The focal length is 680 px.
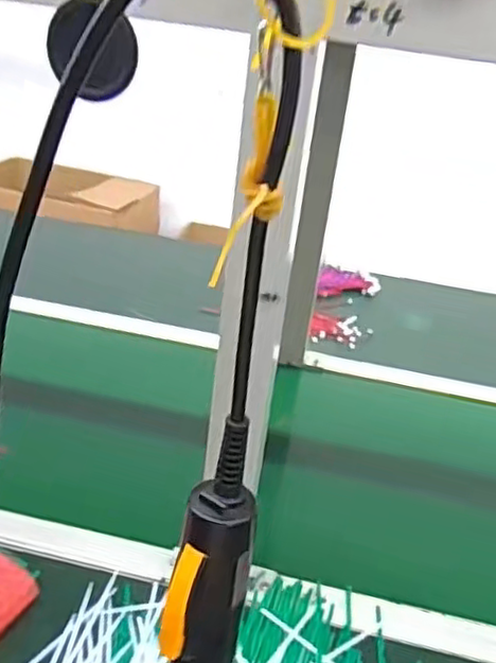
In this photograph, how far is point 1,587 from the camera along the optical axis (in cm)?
54.4

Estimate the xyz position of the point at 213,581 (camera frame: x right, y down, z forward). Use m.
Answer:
(-0.015, 0.112, 0.302)

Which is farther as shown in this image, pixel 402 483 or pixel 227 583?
pixel 402 483

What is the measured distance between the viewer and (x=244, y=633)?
54.4 cm

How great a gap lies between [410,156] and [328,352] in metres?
1.809

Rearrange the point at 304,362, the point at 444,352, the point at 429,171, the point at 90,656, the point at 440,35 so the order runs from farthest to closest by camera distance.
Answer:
1. the point at 429,171
2. the point at 444,352
3. the point at 304,362
4. the point at 90,656
5. the point at 440,35

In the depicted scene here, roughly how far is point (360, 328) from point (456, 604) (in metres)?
0.448

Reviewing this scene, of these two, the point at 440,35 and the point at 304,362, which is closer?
the point at 440,35

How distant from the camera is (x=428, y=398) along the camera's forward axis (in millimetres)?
1022

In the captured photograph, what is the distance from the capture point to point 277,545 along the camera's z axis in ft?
3.537

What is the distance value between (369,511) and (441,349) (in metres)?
0.281

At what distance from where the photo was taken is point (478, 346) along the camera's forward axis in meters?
1.110

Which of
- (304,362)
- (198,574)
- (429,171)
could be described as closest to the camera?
(198,574)

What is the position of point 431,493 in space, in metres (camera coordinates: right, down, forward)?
(0.283, 0.250, 1.042)

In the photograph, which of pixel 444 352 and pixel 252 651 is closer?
pixel 252 651

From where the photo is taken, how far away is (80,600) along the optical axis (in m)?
0.566

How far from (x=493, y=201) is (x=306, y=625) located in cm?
240.1

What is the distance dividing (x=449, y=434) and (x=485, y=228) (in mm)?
1873

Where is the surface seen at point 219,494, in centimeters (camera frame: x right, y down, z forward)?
(-1.2, 7.1, 29.3)

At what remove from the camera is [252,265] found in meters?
0.248

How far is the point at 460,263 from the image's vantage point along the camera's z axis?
2.724 metres

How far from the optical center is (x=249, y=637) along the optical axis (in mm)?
543

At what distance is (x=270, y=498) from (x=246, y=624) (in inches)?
20.24
